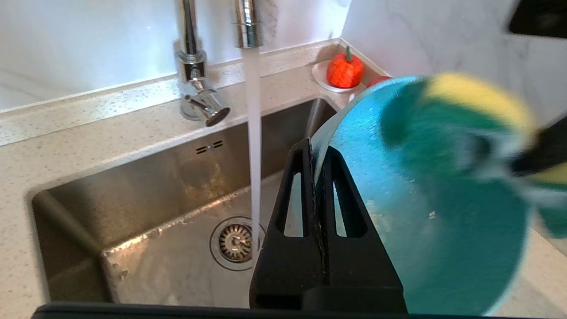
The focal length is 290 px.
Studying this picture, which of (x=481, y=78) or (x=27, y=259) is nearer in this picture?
(x=27, y=259)

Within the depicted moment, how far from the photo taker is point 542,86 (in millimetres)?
372

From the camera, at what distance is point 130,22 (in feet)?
1.259

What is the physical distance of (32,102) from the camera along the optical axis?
1.245 ft

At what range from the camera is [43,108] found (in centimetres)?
38.8

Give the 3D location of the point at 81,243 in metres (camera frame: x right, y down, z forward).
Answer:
(-0.330, 0.128, 0.464)

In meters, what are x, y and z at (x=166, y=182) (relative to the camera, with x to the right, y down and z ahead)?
(-0.206, 0.031, 0.501)

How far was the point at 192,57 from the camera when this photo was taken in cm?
38.7

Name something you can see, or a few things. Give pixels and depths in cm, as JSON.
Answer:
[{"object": "drain", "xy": [234, 243], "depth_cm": 58.6}, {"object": "small dish", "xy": [320, 74], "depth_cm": 58.6}]

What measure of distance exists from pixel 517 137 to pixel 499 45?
37.4cm

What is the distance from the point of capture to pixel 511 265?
0.404ft

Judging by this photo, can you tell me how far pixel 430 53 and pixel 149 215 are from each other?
571 mm

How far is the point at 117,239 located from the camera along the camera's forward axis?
0.538 metres

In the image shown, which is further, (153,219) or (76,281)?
(153,219)

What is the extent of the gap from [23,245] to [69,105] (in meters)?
0.194

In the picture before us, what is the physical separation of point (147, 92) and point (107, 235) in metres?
0.268

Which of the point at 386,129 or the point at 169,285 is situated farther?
the point at 169,285

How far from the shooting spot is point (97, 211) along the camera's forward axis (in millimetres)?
457
